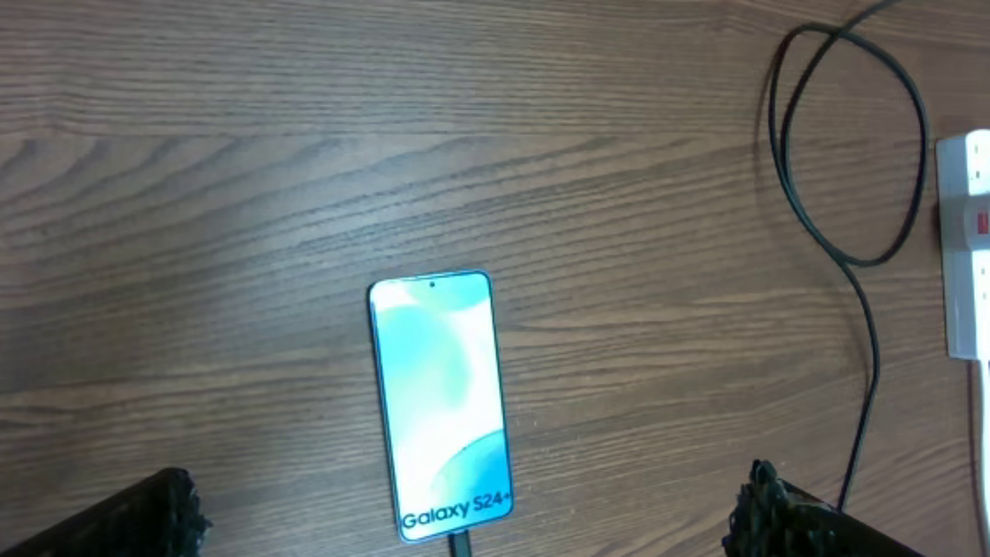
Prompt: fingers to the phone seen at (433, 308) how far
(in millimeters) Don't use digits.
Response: Two hundred forty-six millimetres.

